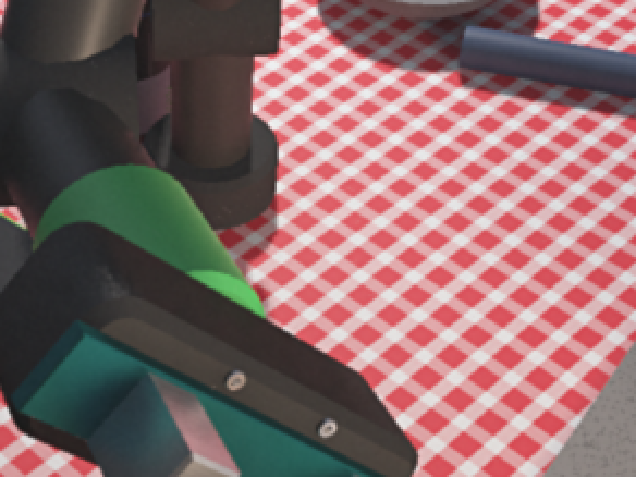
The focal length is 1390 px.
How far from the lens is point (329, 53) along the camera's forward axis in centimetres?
87.9

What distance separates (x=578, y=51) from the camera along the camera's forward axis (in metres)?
0.850

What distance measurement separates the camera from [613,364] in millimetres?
711

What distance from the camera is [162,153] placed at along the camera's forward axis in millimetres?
751
